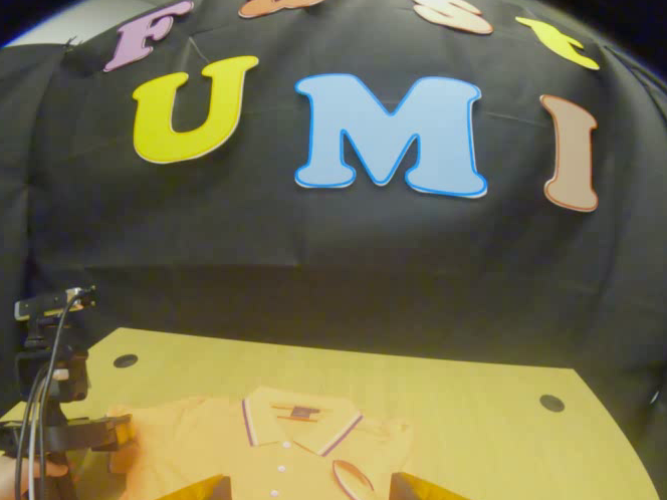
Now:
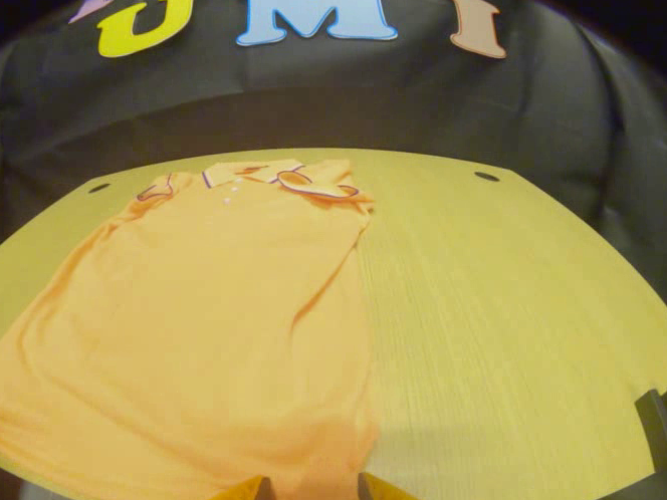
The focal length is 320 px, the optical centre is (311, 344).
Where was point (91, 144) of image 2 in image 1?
[121, 283]
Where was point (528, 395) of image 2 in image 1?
out of view
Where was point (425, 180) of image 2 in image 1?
[493, 440]
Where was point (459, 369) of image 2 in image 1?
out of view
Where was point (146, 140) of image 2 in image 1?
[181, 300]
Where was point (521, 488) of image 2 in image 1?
out of view
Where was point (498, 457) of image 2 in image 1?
out of view
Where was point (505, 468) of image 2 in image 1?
out of view
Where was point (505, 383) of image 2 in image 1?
out of view
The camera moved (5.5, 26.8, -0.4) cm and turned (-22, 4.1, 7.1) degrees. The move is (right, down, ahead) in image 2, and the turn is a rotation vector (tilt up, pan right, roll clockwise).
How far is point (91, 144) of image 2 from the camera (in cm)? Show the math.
Match in image 1: (121, 283)
Lens distortion: too large to triangulate
Estimated depth: about 52.2 cm
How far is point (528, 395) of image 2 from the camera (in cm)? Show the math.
Match in image 1: out of view, so can't triangulate
Estimated depth: about 16.8 cm
